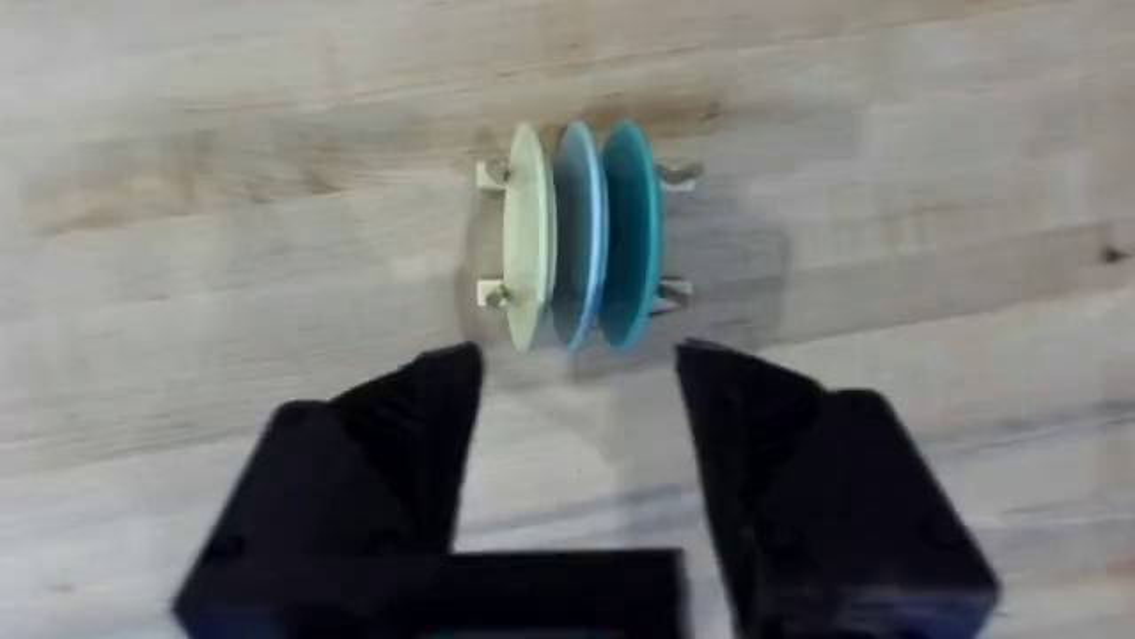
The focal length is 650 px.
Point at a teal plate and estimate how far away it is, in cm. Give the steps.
Location: (628, 160)
Edge pixels: (629, 349), (634, 125)
Apparent size = sqrt((634 - 629)**2 + (349 - 125)**2) = 224 px
Physical size ~ 10.3 cm
Distance = focal length * physical size / apparent size = 650 * 10.3 / 224 = 29.9 cm
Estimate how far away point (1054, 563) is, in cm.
43.9
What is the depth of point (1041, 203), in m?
0.407
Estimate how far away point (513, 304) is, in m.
0.358
